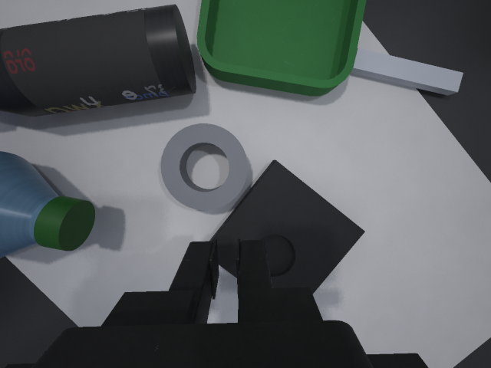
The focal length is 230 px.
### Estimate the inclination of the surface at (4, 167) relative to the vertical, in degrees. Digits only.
11

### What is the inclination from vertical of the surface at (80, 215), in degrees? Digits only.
0

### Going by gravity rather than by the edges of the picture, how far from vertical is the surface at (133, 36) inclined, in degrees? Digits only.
90

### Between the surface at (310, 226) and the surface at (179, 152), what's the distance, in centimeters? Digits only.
10

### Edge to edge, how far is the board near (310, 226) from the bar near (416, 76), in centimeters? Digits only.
8

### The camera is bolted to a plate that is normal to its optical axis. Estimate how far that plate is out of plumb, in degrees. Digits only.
85

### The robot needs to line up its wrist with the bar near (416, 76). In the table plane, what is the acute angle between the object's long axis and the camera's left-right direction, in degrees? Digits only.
12

